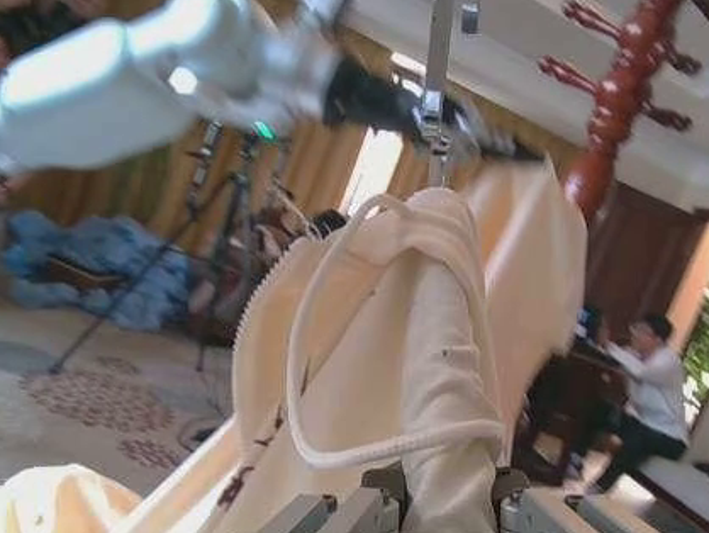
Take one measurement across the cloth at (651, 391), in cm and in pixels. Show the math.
True size ≈ 33.4 cm
Opposite edges: (629, 399), (684, 381)
Size in pixels = √((684 - 629)² + (399 - 381)²) = 58 px
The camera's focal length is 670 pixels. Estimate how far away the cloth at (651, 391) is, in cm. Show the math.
Distance = focal length · true size / size in pixels = 670 · 33.4 / 58 = 385.8 cm
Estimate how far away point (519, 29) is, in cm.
423.4
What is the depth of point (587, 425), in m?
4.108
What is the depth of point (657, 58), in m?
0.956
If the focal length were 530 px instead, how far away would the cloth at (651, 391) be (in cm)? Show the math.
Distance = focal length · true size / size in pixels = 530 · 33.4 / 58 = 305.2 cm
